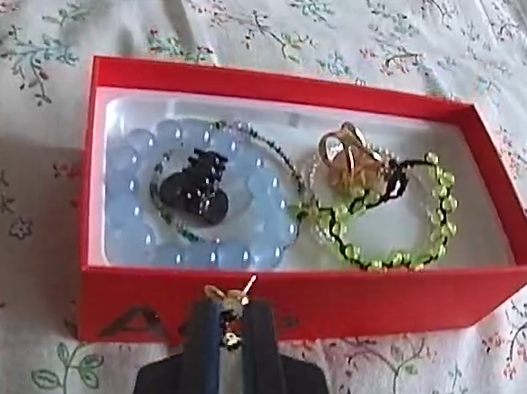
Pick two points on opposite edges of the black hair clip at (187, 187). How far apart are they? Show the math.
Actual size: about 2.5 cm
Edges: (151, 187), (221, 187)
Size in the image = 221 - 151 = 70 px
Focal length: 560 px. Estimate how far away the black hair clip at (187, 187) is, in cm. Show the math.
Distance = focal length * actual size / size in the image = 560 * 2.5 / 70 = 20.0 cm
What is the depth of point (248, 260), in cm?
18.4
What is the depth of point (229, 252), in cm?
18.6
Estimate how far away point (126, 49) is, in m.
0.287
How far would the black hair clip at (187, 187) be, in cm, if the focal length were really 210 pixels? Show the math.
Distance = focal length * actual size / size in the image = 210 * 2.5 / 70 = 7.5 cm
